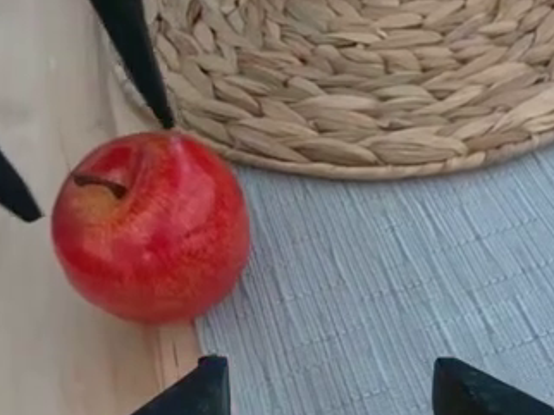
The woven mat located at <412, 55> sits 317 millimeters from the camera.
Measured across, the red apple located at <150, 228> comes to 75 millimeters.
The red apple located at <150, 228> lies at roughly 204 millimeters from the camera.
